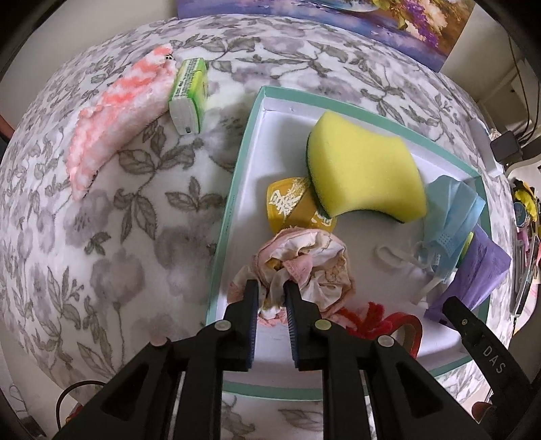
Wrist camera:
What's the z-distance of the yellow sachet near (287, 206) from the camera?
Roughly 14cm.
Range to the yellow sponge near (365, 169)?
Roughly 12cm.
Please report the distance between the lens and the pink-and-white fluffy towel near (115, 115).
Roughly 12cm.
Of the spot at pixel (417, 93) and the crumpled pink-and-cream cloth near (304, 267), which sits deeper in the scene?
The spot at pixel (417, 93).
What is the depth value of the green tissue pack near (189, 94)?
Roughly 12cm.
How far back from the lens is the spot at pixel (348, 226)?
Roughly 15cm.
